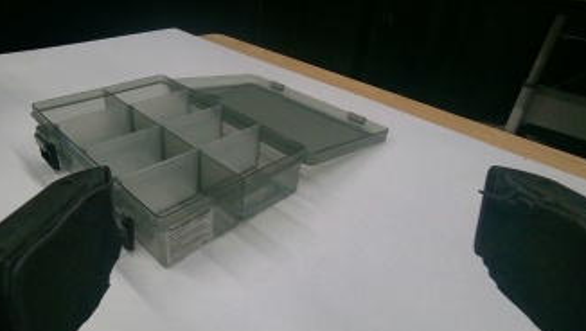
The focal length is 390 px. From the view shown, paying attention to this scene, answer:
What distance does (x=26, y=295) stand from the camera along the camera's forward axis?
5.5 cm

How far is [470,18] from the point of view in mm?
1838

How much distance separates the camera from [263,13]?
1.541 m

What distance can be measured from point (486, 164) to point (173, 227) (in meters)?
0.313

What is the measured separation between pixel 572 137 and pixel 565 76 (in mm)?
314

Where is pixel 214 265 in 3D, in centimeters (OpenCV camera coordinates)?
(-4.9, 6.3, 24.3)

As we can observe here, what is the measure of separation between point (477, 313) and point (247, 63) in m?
0.453

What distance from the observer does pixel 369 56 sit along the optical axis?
1.567 meters

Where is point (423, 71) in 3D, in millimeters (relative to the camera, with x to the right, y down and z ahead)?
(657, -481, 2033)

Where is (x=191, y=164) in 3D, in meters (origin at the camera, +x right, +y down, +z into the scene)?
(-0.074, -0.001, 0.278)

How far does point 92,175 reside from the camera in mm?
78

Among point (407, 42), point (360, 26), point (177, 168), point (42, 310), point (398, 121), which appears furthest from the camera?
point (407, 42)

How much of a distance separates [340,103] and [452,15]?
165.9 cm

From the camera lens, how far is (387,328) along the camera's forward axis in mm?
223

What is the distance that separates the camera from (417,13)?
6.138ft

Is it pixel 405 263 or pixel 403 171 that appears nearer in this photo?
pixel 405 263

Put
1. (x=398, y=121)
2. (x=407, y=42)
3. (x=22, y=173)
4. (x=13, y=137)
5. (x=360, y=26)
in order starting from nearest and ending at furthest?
(x=22, y=173), (x=13, y=137), (x=398, y=121), (x=360, y=26), (x=407, y=42)

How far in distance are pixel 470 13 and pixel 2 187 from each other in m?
1.989

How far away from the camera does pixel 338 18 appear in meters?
1.529

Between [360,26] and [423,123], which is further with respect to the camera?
[360,26]

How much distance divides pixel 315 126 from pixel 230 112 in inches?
4.08

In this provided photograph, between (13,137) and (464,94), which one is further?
(464,94)

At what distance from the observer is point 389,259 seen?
26.9 centimetres
